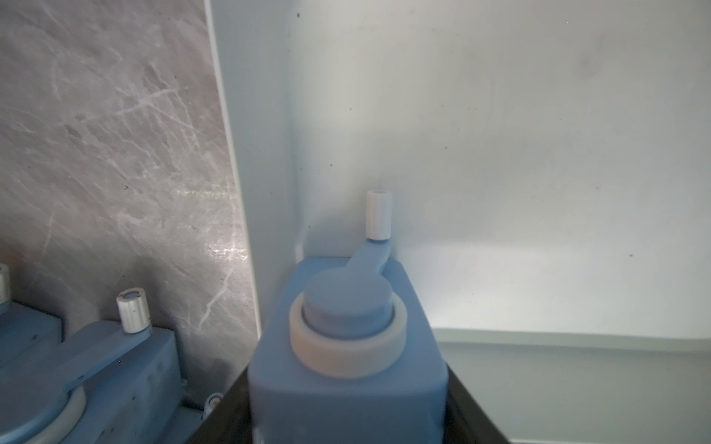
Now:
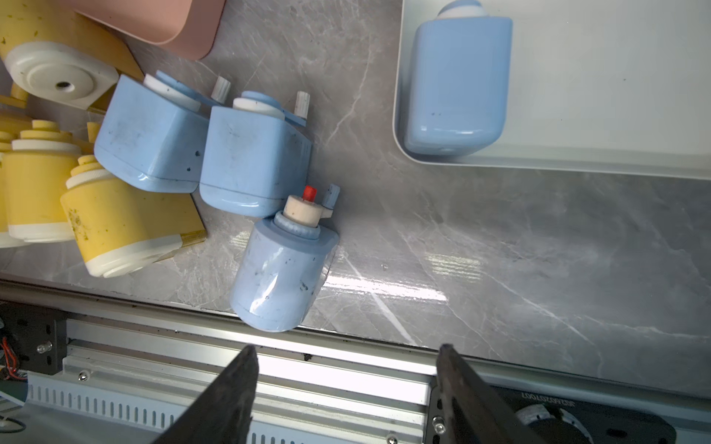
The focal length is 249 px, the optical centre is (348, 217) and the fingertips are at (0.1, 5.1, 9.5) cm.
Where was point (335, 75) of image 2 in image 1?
[185, 241]
